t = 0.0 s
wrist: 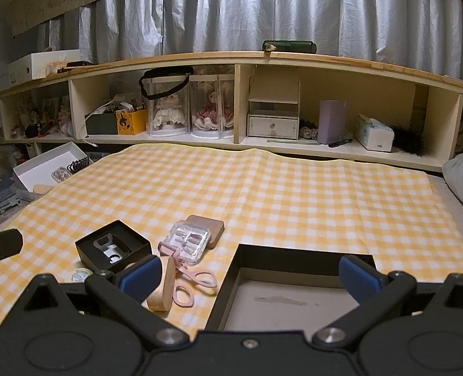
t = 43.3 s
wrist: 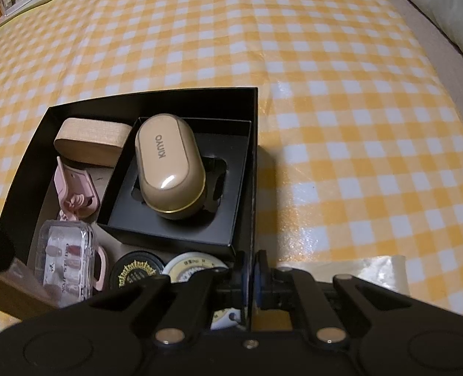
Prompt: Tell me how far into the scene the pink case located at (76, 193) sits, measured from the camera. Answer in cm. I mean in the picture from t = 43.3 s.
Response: about 20.6 cm

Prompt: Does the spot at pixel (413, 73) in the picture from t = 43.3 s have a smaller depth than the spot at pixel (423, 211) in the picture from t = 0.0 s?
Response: yes

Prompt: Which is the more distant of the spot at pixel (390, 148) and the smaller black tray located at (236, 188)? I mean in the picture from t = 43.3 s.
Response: the spot at pixel (390, 148)

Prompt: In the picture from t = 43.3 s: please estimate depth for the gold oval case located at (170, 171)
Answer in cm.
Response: about 15.8 cm

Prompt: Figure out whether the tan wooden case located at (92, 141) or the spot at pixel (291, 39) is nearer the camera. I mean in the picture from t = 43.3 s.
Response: the tan wooden case located at (92, 141)

